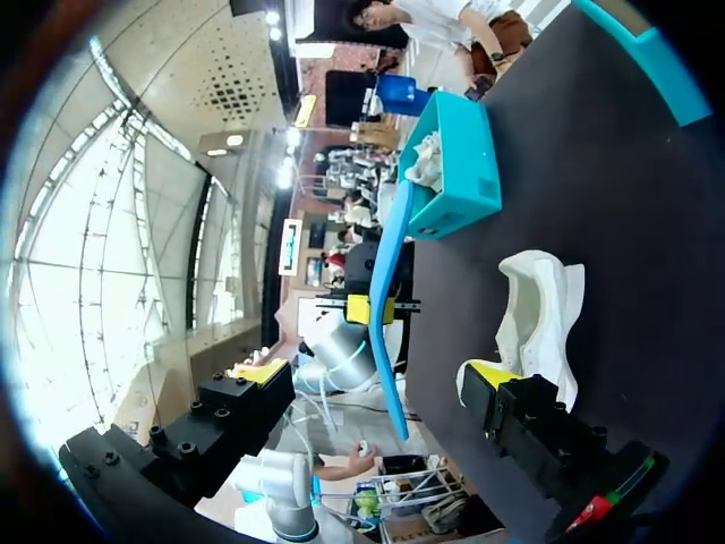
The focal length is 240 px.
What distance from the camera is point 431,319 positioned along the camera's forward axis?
788mm

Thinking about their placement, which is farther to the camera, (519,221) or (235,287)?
(235,287)

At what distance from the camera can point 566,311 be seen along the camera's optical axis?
24.0 cm

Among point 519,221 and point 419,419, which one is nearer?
point 519,221

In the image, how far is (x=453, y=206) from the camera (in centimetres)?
46.2

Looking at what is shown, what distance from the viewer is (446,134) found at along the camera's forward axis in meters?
0.417

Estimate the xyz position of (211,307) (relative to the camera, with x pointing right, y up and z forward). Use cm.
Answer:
(-483.4, -83.5, 564.4)

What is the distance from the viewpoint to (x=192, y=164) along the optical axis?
4.376 meters

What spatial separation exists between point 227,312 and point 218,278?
3.652 ft

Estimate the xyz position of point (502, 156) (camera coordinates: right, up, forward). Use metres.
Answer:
(0.268, 0.263, 0.416)

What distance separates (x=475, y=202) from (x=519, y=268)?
21.7 cm

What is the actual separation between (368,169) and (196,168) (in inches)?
192.12

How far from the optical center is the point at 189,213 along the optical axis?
466.4 centimetres

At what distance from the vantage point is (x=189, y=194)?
4548mm

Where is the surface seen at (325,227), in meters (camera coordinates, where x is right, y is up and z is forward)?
(-1.639, 1.604, 7.183)

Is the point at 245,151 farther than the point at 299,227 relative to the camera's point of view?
No

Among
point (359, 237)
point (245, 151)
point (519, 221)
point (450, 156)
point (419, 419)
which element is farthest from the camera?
point (245, 151)

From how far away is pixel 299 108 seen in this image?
17.175ft

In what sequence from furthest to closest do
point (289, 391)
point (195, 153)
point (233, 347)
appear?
point (233, 347) → point (195, 153) → point (289, 391)

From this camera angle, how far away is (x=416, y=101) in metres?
2.375

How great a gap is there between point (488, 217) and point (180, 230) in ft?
21.667

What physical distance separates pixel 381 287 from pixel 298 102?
7.431 metres

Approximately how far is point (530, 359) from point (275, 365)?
0.256m
